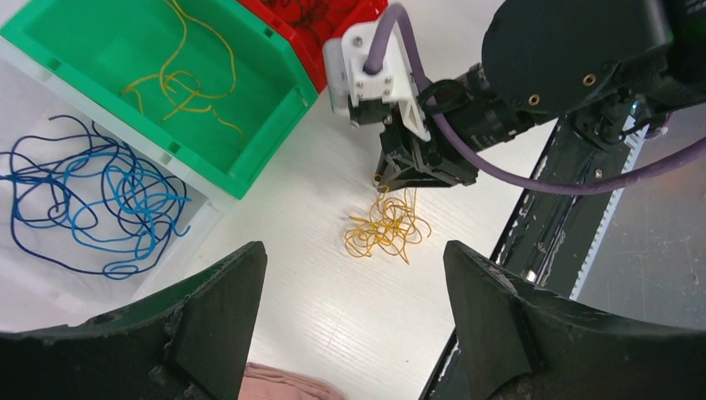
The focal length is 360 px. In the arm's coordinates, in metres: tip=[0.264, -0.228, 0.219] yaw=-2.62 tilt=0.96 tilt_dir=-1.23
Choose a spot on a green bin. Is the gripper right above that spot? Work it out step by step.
Green bin: pixel (250, 167)
Where the gripper would land: (303, 233)
Offset right in the picture ~ -0.049 m
Offset up in the picture ~ 0.058 m
Picture right, in the arm's axes = (cos(yaw), sin(yaw)) = (cos(-2.62), sin(-2.62)) = (-0.867, -0.498)
Picture up, in the arm's axes = (-sin(yaw), cos(yaw)) = (0.498, -0.867)
Move = offset right * picture right + offset up * picture up = -0.049 * (-0.867, -0.498) + 0.058 * (0.498, -0.867) = (0.071, -0.026) m
Goal = tip + move = (0.264, -0.228) + (0.071, -0.026) = (0.335, -0.254) m
Distance to move = sqrt(0.071**2 + (-0.026)**2) = 0.076 m
Lined up (within 0.02 m)? 0.076 >= 0.02, so no
